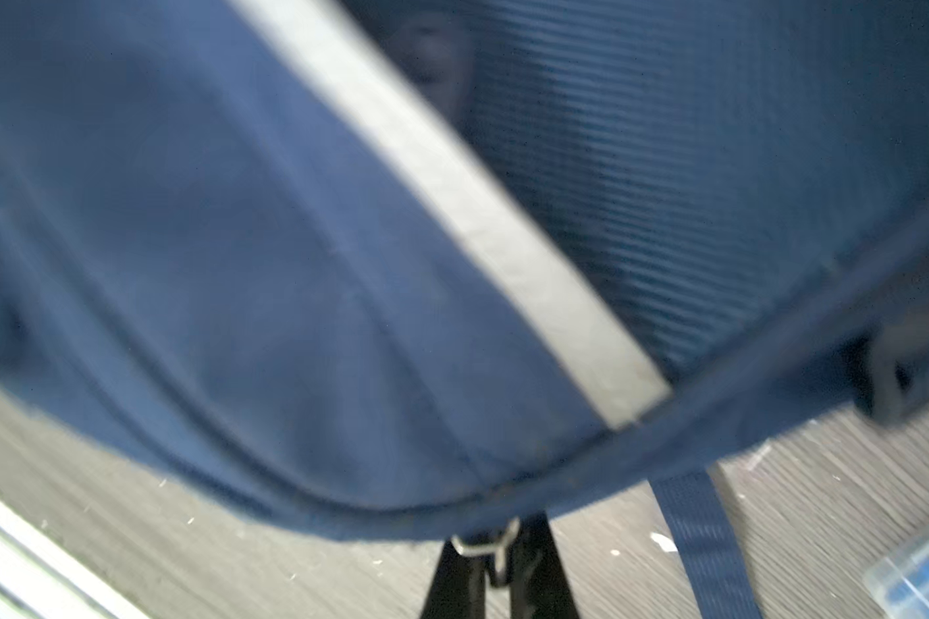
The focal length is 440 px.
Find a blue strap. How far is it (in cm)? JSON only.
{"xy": [704, 535], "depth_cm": 19.4}
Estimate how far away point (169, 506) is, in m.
0.22
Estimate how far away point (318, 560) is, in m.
0.21
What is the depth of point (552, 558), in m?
0.07
